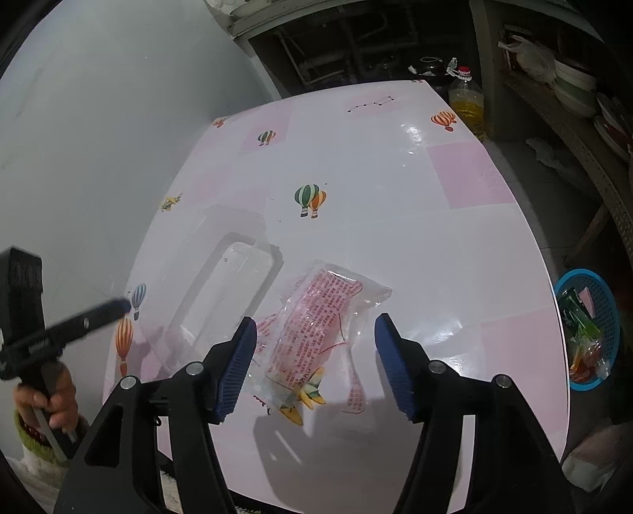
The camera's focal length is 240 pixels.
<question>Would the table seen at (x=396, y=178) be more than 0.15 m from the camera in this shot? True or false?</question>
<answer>True.</answer>
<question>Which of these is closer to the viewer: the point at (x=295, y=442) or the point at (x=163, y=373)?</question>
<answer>The point at (x=295, y=442).</answer>
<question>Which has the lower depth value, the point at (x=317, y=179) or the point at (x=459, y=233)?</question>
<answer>The point at (x=459, y=233).</answer>
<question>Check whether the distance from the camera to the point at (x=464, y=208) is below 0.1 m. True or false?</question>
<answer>False.</answer>
